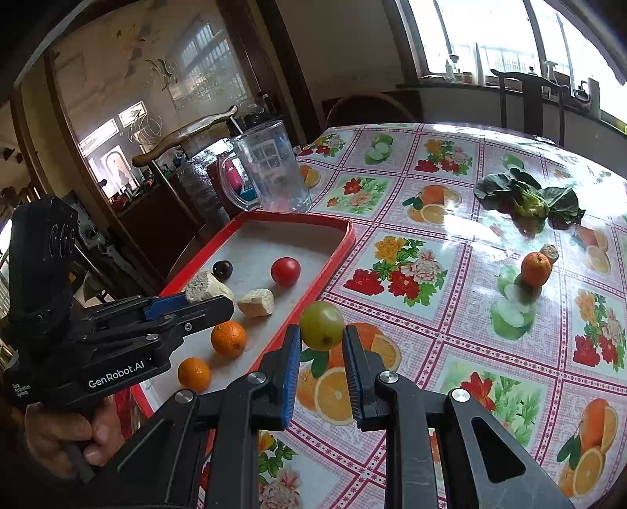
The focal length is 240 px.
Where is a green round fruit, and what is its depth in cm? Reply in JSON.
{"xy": [321, 322], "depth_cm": 12.0}
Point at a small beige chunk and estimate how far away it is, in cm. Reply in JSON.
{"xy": [258, 303], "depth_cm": 22.6}
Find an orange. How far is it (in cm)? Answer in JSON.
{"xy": [229, 334], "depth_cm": 20.6}
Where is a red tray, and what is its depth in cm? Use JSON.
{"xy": [253, 239], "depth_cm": 35.7}
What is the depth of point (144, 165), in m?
0.543
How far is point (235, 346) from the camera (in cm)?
20.6
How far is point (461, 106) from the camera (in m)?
1.005
